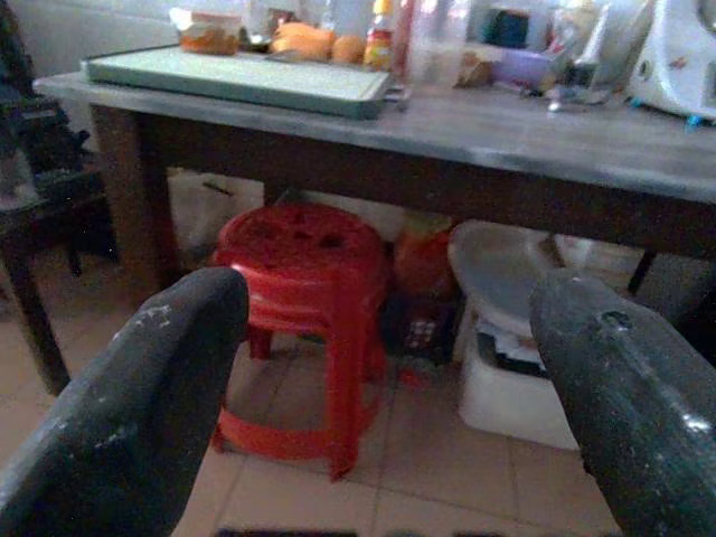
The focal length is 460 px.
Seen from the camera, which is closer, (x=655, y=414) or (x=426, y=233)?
(x=655, y=414)

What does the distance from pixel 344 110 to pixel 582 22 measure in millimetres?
694

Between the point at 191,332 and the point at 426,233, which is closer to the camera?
the point at 191,332

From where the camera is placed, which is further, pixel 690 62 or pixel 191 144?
pixel 690 62

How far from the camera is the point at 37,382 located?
981 millimetres

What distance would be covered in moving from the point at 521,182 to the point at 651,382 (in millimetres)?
481

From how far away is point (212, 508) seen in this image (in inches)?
32.50

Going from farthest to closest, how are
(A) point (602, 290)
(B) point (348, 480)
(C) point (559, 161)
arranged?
(B) point (348, 480) → (C) point (559, 161) → (A) point (602, 290)

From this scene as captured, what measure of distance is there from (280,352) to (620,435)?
1.119 meters

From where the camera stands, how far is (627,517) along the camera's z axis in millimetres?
67

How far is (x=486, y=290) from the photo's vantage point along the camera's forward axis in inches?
38.63

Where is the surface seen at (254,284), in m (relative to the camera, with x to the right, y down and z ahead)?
(-0.161, 0.026, 0.683)

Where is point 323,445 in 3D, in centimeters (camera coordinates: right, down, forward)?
(-7.0, 32.9, 83.7)

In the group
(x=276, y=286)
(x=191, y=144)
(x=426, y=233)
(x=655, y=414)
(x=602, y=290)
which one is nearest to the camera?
(x=655, y=414)

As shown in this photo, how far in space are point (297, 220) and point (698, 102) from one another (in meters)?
0.719

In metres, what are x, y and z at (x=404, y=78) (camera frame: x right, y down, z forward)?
(0.072, -0.322, 0.778)

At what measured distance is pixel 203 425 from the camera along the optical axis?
0.077 metres

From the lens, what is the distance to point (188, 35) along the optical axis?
683mm

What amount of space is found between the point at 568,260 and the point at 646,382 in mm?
1107

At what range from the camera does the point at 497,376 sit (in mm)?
906

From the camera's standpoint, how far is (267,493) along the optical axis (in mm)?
858

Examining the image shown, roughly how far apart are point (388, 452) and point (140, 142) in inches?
29.17

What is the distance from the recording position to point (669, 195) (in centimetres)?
47.7
